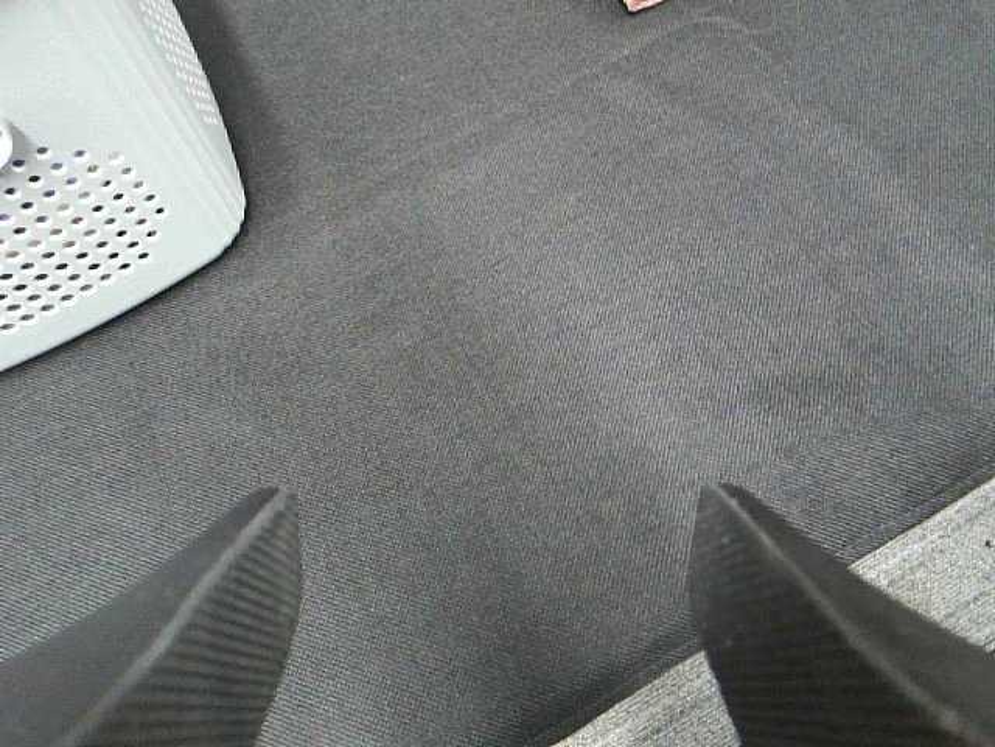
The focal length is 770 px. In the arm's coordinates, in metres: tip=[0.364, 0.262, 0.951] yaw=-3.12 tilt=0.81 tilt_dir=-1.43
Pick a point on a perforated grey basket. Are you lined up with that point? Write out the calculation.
Perforated grey basket: at (94, 187)
Where the gripper would land if it went straight down: (548, 642)
Offset right in the picture ≈ -0.192 m
Offset up in the picture ≈ 0.184 m
Picture right, in the arm's axes = (cos(yaw), sin(yaw)) = (cos(-3.12), sin(-3.12)) = (-1.000, -0.022)
Picture up, in the arm's axes = (-sin(yaw), cos(yaw)) = (0.022, -1.000)
Move = offset right · picture right + offset up · picture up = -0.192 · (-1.000, -0.022) + 0.184 · (0.022, -1.000) = (0.196, -0.180) m
Goal = tip + move = (0.364, 0.262) + (0.196, -0.180) = (0.560, 0.082) m
Length of the move = √(0.196² + (-0.180)²) = 0.266 m
Lined up (within 0.02 m)? 0.266 ≥ 0.02, so no
